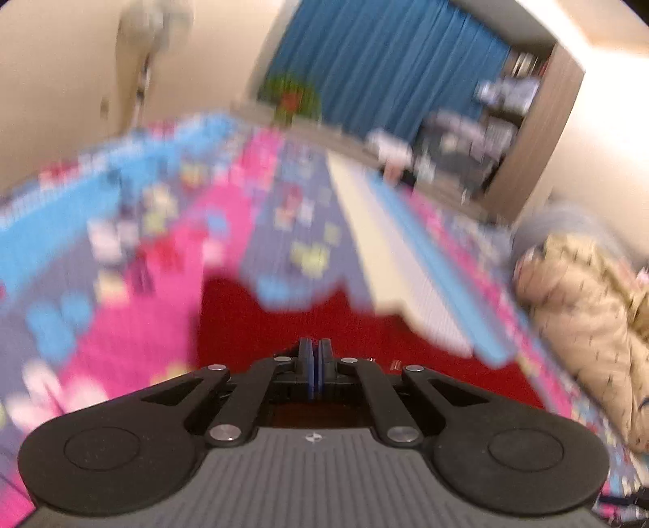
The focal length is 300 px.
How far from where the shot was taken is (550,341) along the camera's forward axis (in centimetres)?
65.5

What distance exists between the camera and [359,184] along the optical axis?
3.574 feet

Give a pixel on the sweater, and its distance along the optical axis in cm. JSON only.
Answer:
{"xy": [252, 325], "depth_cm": 27.9}

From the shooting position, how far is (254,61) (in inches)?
58.42

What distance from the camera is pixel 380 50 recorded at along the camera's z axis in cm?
192.5

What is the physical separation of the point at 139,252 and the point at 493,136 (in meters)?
2.688

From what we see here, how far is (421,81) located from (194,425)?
107.61 inches

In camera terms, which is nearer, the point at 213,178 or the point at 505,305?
the point at 213,178

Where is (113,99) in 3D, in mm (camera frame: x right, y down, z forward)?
(-1237, -1054, 1309)

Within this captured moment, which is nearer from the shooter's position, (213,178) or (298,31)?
(213,178)

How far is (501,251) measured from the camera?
1.305 metres

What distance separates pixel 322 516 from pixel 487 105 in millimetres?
3019

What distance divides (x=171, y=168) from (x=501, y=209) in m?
2.252

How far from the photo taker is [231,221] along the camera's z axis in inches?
18.41

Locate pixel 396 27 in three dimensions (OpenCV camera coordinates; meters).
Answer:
(0.657, -1.998, 1.796)

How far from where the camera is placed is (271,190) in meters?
0.657

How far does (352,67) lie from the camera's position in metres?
2.017

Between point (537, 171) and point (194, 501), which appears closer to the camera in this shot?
point (194, 501)
